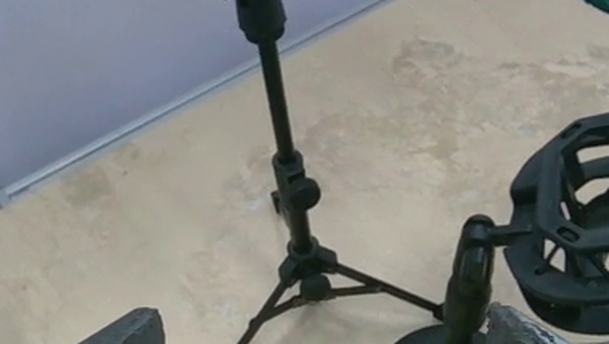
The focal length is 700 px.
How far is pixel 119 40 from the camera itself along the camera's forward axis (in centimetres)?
71.2

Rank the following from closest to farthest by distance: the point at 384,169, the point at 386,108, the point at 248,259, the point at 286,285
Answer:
the point at 286,285
the point at 248,259
the point at 384,169
the point at 386,108

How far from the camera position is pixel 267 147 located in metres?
0.67

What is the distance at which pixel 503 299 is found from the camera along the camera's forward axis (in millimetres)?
507

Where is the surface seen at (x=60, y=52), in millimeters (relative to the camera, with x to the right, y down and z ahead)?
(-230, -112, 680)

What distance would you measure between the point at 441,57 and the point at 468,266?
1.424 feet

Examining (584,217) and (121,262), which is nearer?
(584,217)

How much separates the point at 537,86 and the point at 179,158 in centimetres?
35.5

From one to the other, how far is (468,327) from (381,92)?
36.2 cm

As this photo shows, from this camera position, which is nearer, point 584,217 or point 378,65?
point 584,217

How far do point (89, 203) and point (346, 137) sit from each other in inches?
9.57

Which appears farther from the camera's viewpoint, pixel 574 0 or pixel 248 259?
pixel 574 0

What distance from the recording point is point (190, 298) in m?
0.55

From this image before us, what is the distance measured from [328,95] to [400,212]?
171 millimetres

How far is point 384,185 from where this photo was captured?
616mm

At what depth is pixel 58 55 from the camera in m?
0.68

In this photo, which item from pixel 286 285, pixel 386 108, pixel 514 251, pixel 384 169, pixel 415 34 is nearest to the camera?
pixel 514 251

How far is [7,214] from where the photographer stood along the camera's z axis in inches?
25.19

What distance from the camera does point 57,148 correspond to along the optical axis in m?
0.73

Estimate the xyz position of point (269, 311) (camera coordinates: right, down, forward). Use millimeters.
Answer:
(-25, 99, 492)

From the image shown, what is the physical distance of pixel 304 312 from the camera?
533mm

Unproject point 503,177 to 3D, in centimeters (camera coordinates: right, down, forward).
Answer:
(17.5, 0.5, 60.8)
